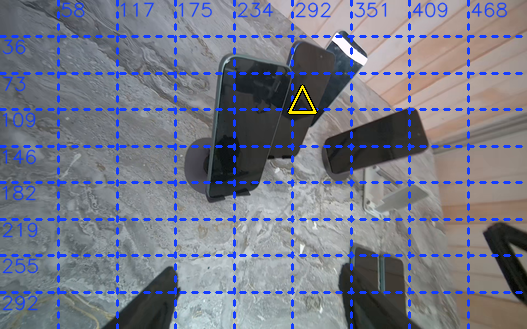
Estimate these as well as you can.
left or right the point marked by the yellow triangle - Right
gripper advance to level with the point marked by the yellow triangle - 20.3 cm
